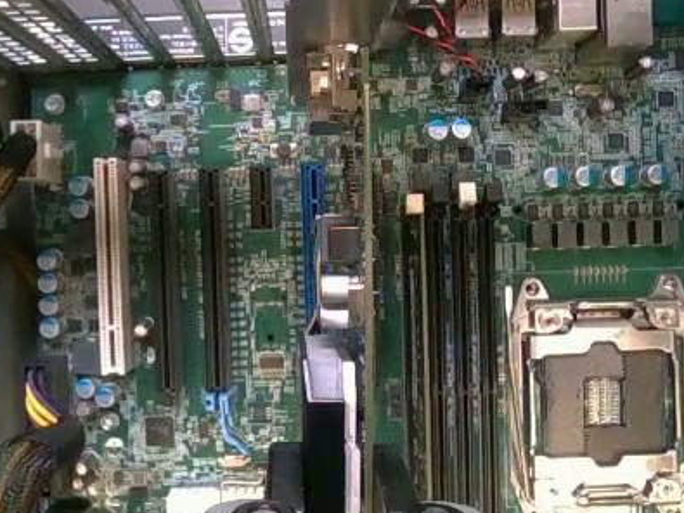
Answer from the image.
The z-distance from the camera to the motherboard at pixel <598, 144> is 28 cm.
The picture puts the spot at <212, 324> at a depth of 28 cm.
Between the motherboard at pixel <598, 144> and the spot at <272, 326>, the distance is 15 cm.
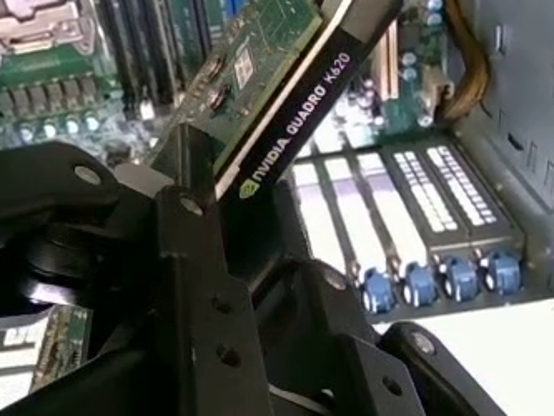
The z-distance from the camera to the spot at <222, 132> is 14 cm.
The picture puts the gpu at pixel <310, 55> at a depth of 13 cm.
Between the spot at <283, 32> and the spot at <19, 107>, the distance is 29 cm.
